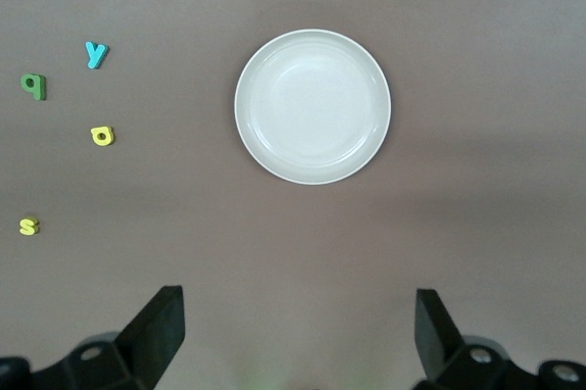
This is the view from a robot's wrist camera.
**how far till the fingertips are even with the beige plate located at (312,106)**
37 centimetres

